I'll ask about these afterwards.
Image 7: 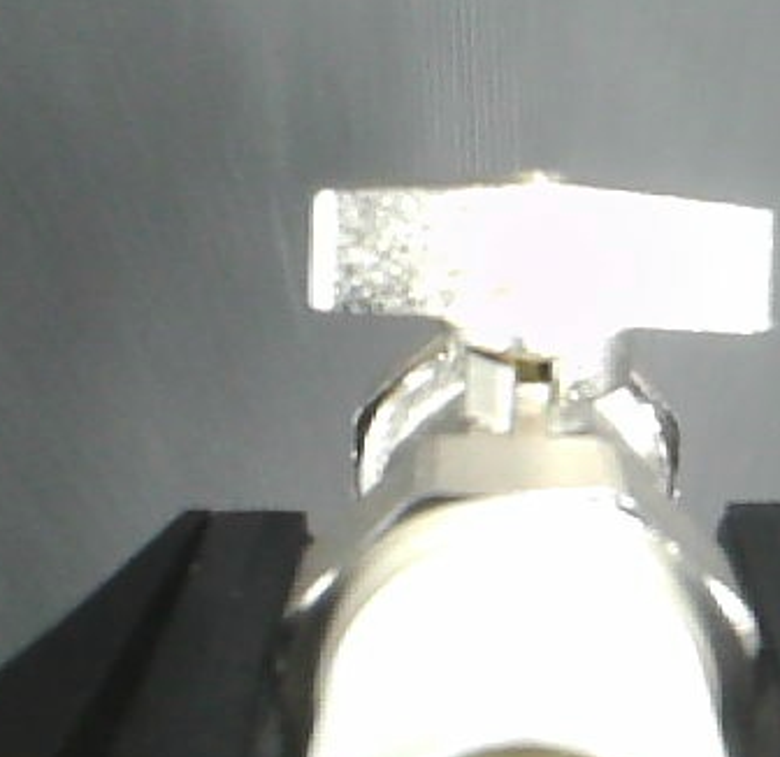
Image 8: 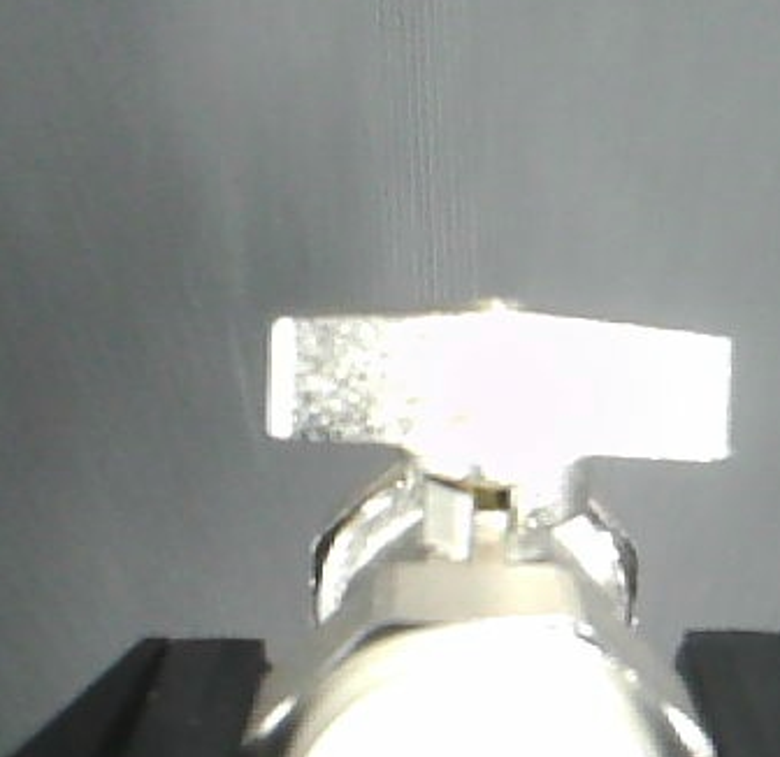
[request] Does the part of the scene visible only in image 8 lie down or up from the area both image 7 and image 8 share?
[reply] up
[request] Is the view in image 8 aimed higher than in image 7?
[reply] yes
